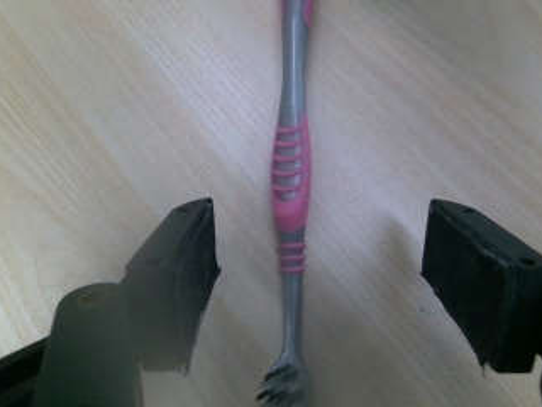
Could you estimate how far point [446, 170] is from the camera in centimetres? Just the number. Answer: 12.1
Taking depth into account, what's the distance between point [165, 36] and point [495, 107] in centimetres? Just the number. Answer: 12.1
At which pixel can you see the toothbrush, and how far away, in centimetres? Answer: [293, 170], 11.8 centimeters
